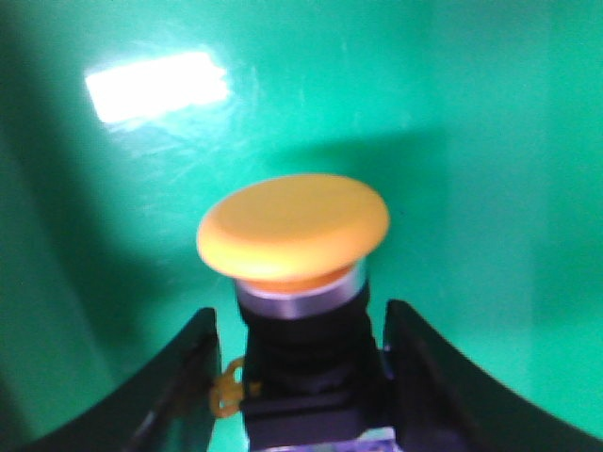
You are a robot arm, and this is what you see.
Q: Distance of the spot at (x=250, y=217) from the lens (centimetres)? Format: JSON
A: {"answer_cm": 10.1}
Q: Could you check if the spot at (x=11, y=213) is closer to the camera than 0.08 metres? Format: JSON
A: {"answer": false}
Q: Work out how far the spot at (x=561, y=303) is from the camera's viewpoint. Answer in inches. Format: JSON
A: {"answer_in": 6.5}
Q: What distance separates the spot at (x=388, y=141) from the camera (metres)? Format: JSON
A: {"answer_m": 0.144}
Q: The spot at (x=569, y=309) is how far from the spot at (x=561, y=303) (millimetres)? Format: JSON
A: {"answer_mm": 4}
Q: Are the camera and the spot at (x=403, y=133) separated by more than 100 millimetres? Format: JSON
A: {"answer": true}
